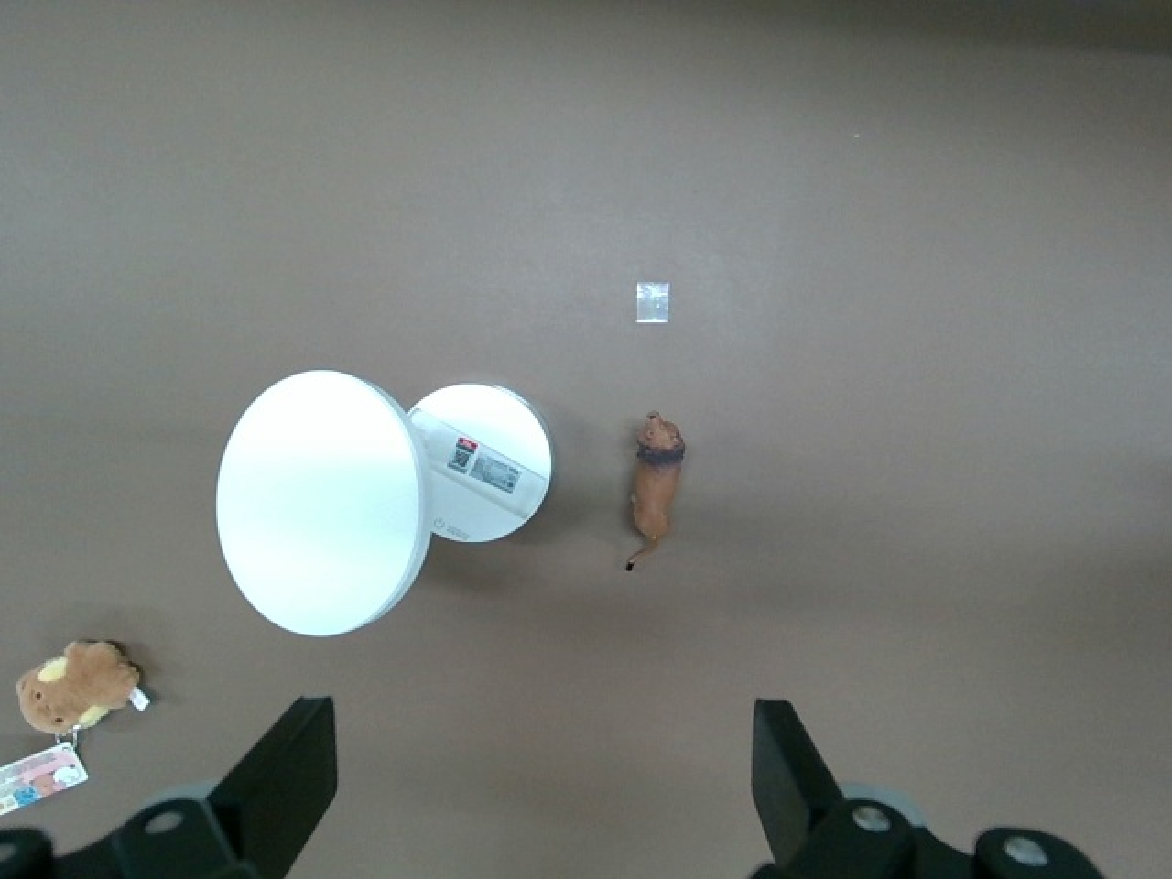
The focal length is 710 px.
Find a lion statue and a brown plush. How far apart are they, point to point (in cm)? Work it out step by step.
Lion statue: at (654, 489), depth ~ 49.7 cm
Brown plush: at (70, 683), depth ~ 54.4 cm
Gap in the image plane ~ 47.2 cm
Depth gap = 54.4 - 49.7 = 4.7 cm
Total distance = sqrt(gap in the image plane**2 + depth gap**2) = sqrt(47.2**2 + 4.7**2) = 47.4 cm
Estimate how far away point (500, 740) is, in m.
0.578
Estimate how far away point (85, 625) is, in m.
0.569
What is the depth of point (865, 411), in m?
0.545
